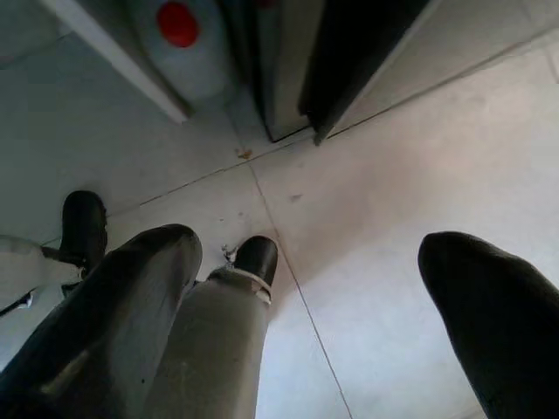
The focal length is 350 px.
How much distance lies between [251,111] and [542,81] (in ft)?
1.749

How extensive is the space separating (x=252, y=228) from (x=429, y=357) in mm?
388

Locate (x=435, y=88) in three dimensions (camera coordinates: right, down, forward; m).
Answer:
(0.276, -0.210, 0.624)

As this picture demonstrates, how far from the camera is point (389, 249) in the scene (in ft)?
2.042

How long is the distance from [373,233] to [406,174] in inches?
4.76

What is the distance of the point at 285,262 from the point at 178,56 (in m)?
0.367

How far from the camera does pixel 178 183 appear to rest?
624 mm

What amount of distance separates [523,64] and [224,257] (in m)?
0.649

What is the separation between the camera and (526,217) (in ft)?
2.071

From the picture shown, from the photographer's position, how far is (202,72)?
0.477 meters

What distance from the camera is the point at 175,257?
0.085 meters

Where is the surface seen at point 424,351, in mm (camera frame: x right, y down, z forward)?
(256, 257, 623)

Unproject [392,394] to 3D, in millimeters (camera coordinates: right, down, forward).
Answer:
(198, 334, 621)

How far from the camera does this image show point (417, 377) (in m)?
0.622

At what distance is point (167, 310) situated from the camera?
8.3cm

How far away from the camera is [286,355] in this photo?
0.617m

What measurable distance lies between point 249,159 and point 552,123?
1.824 ft

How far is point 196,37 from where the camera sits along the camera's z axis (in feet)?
1.326
